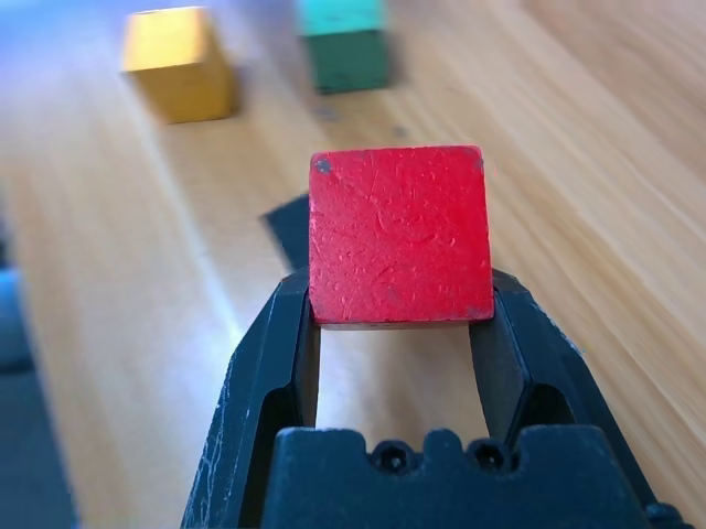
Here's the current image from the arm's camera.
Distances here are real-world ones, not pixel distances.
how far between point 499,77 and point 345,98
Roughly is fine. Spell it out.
Eight centimetres
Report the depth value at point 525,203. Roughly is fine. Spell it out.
Twenty centimetres
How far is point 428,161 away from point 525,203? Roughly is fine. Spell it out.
Twelve centimetres
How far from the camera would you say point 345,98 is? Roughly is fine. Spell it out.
Twenty-four centimetres
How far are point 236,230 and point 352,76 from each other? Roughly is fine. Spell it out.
Ten centimetres
